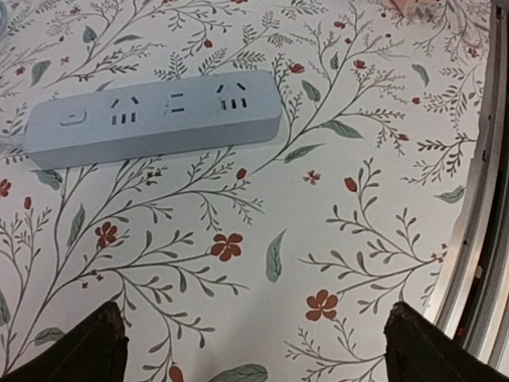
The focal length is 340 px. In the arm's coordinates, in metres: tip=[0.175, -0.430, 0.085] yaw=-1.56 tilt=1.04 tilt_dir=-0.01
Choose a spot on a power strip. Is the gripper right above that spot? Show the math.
Power strip: pixel (153, 115)
Going straight down, the gripper lands at: (248, 340)
Gap right in the picture ≈ -0.062 m
Gap up in the picture ≈ 0.125 m
Picture right, in the arm's axes = (cos(yaw), sin(yaw)) = (cos(-1.56), sin(-1.56)) = (0.011, -1.000)
Picture up, in the arm's axes = (-sin(yaw), cos(yaw)) = (1.000, 0.011)
Move = gap right * picture right + gap up * picture up = -0.062 * (0.011, -1.000) + 0.125 * (1.000, 0.011) = (0.124, 0.063) m
Goal = tip + move = (0.175, -0.430) + (0.124, 0.063) = (0.299, -0.367) m
Distance to move = sqrt(0.124^2 + 0.063^2) = 0.139 m
Lined up (within 0.02 m)? 0.139 >= 0.02, so no
